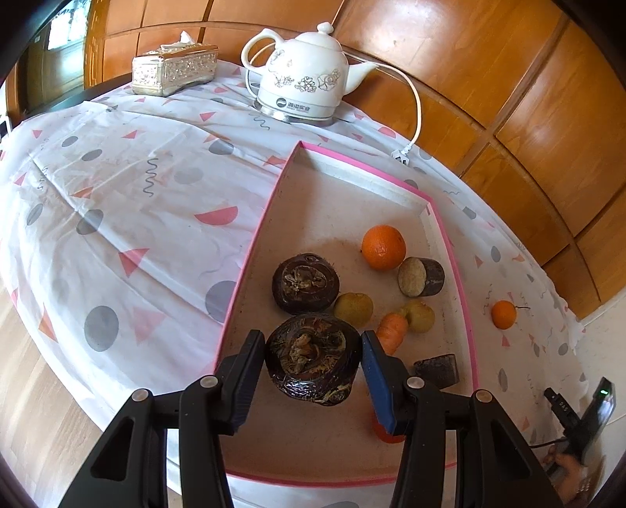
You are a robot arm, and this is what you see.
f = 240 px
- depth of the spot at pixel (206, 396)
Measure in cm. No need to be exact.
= 7
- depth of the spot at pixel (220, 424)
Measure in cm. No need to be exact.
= 6
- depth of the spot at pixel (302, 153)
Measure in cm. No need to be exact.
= 25
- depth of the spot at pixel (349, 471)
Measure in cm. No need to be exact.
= 11
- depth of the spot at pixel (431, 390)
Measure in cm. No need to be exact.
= 7
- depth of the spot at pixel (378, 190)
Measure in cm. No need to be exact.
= 28
